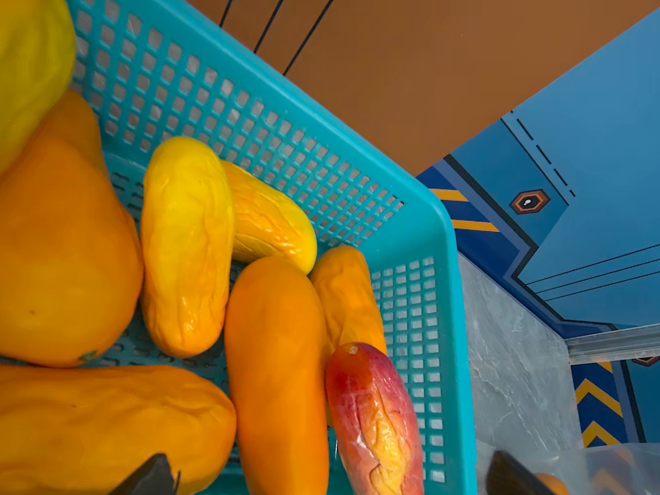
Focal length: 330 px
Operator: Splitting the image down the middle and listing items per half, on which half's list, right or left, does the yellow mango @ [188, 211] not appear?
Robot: right
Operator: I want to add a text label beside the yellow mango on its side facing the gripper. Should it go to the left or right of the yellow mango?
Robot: right
